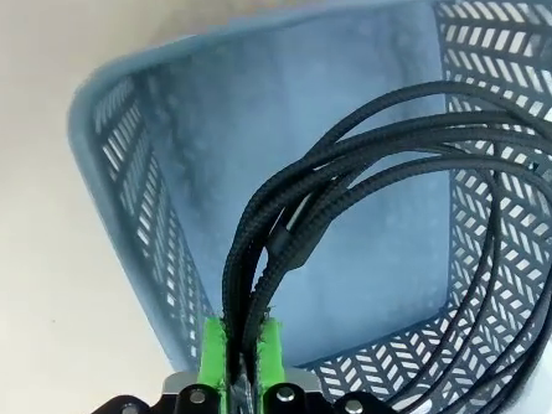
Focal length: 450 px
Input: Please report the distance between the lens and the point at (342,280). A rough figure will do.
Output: 0.34 metres
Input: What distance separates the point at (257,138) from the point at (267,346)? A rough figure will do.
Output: 0.17 metres
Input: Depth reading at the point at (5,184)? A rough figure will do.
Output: 0.25 metres
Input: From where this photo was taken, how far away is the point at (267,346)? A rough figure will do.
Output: 0.14 metres
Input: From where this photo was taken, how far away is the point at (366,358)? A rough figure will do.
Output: 0.37 metres
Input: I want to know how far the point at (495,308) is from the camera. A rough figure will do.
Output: 0.30 metres
